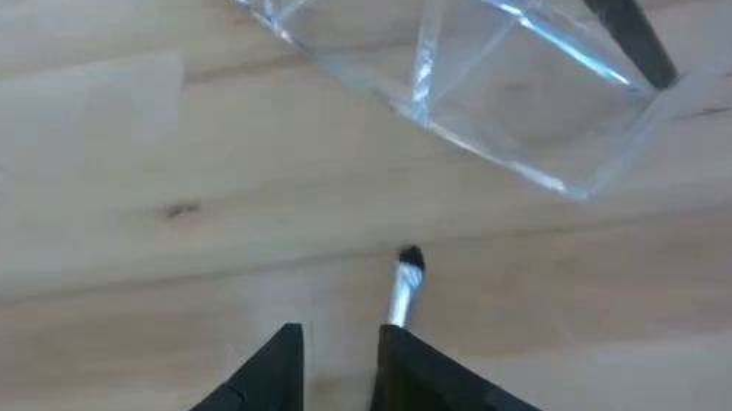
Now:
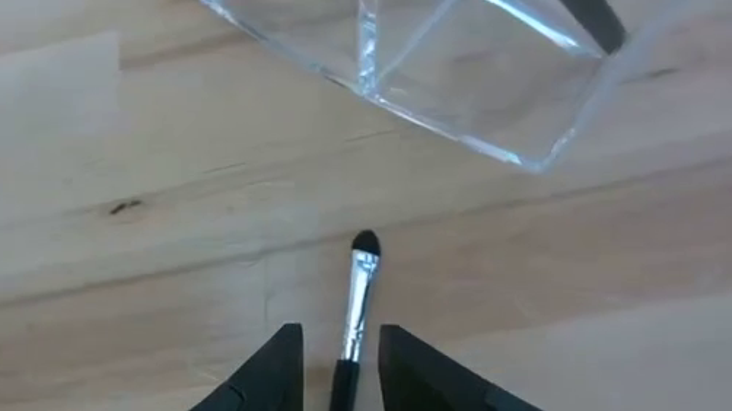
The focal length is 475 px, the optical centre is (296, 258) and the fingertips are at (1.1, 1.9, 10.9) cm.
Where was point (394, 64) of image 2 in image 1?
[446, 90]
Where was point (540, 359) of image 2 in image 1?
[575, 380]
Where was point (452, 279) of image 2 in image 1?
[494, 296]
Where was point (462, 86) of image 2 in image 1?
[512, 114]
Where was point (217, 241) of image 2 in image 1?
[266, 248]
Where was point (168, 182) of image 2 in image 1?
[220, 192]
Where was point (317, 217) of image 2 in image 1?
[363, 231]
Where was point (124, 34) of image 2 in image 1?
[188, 52]
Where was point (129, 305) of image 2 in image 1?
[175, 303]
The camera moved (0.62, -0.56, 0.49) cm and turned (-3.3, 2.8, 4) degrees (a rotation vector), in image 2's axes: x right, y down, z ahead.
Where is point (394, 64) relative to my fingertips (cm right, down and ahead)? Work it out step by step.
In image 1: (446, 90)
Lens distortion: small
Without the rotation = (446, 90) rotated by (3.3, -2.8, -4) degrees = (411, 52)
Parallax in x = 411 - 394 = 17 px
Pixels from centre = 411 - 296 = 115 px
Depth = (focal length * move right - pixels from centre * move ahead) / parallax = (475 * 0.62 - 115 * 0.49) / 17 = (294.5 - 56.35) / 17 = 238.15 / 17 = 14.0 cm
Right of the camera = (x - centre x) * depth / focal length = (394 - 296) * 14.0 / 475 = 2.9 cm
Down from the camera = (y - centre y) * depth / focal length = (64 - 258) * 14.0 / 475 = -5.7 cm
Offset = (right, down, depth) - fingertips = (2.9, -5.7, 14.0) - (1.1, 1.9, 10.9) = (1.8, -7.6, 3.1) cm
Between the fingers? no
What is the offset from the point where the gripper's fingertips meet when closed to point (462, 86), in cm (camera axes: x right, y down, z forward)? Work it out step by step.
In image 1: (512, 114)
Lens distortion: small
Without the rotation = (512, 114) rotated by (3.3, -2.8, -4) degrees = (477, 73)
Parallax in x = 477 - 462 = 15 px
Pixels from centre = 477 - 296 = 181 px
Depth = (focal length * move right - pixels from centre * move ahead) / parallax = (475 * 0.62 - 181 * 0.49) / 15 = (294.5 - 88.69) / 15 = 205.81 / 15 = 13.7 cm
Right of the camera = (x - centre x) * depth / focal length = (462 - 296) * 13.7 / 475 = 4.8 cm
Down from the camera = (y - centre y) * depth / focal length = (86 - 258) * 13.7 / 475 = -5.0 cm
Offset = (right, down, depth) - fingertips = (4.8, -5.0, 13.7) - (1.1, 1.9, 10.9) = (3.7, -6.9, 2.8) cm
Between the fingers? no
